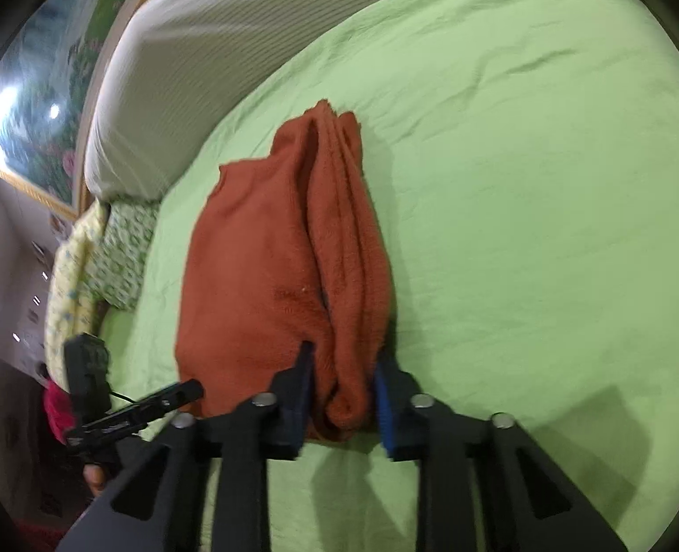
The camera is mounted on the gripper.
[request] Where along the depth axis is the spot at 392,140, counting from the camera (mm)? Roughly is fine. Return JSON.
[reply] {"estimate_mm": 180}
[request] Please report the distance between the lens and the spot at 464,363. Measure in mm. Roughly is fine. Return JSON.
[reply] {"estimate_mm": 106}
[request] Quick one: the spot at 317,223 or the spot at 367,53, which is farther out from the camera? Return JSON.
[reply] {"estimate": "spot at 367,53"}
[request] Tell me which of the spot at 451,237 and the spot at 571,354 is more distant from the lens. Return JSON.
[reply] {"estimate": "spot at 451,237"}
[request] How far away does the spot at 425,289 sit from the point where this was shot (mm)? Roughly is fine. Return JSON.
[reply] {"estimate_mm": 130}
